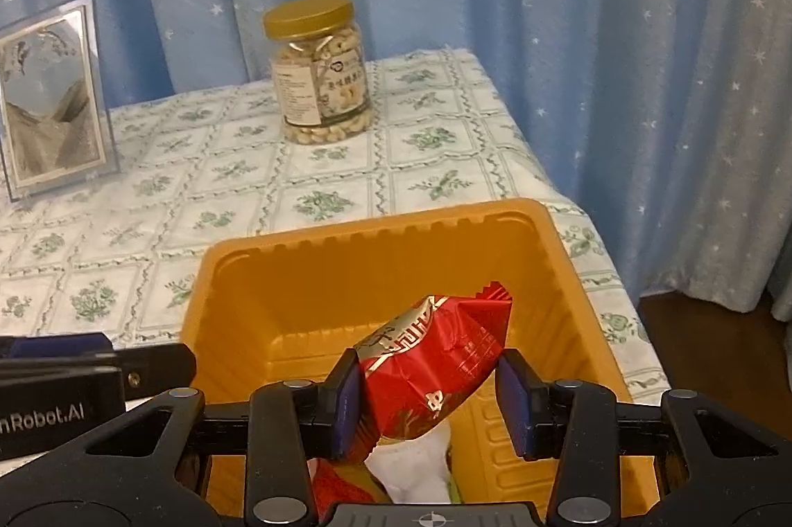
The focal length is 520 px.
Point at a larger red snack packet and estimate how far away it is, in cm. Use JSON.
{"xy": [423, 362], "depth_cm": 13.1}
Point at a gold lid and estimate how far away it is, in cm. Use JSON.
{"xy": [315, 15], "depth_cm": 45.5}
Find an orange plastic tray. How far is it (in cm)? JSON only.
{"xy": [277, 306], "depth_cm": 32.1}
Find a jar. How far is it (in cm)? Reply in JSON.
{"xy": [319, 77], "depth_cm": 48.1}
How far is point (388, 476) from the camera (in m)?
0.224
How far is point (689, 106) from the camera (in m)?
0.921
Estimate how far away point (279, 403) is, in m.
0.090
